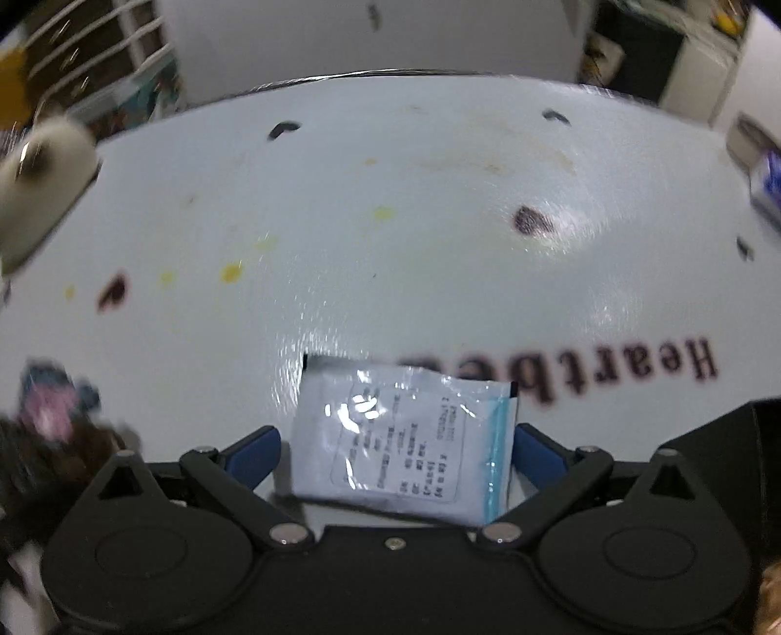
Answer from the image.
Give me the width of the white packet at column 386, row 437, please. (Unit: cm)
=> I'd put it at 6.0 cm.
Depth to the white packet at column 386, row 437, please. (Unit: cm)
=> The white packet at column 386, row 437 sits about 14.1 cm away.
